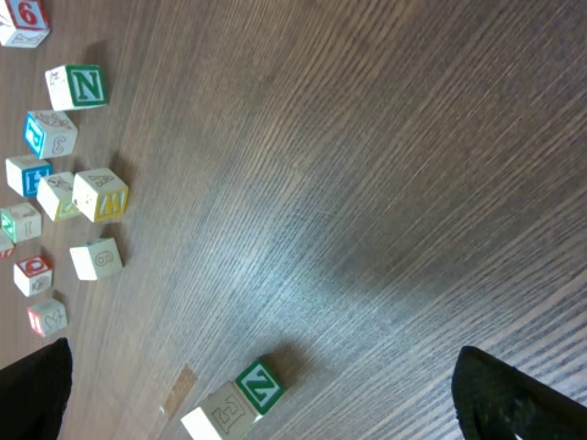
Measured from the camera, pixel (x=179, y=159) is 27.5cm away.
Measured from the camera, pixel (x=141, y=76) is 27.3cm away.
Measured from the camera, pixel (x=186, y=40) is 24.3cm away.
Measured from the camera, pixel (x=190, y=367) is 33.8cm away.
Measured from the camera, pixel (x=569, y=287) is 17.2cm away.
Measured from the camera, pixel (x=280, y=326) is 26.6cm away.
